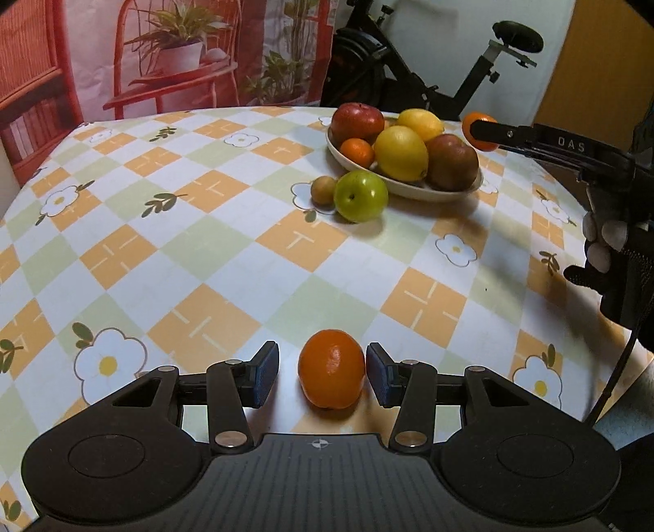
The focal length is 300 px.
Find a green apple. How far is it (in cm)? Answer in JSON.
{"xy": [362, 192], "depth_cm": 23.2}
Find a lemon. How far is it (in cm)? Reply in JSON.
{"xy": [400, 152], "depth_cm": 27.5}
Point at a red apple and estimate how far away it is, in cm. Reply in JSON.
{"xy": [352, 120], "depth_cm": 29.8}
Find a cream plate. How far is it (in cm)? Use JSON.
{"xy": [421, 191], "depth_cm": 26.5}
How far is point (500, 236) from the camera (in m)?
0.28
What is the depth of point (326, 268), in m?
0.22
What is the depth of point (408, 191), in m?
0.27
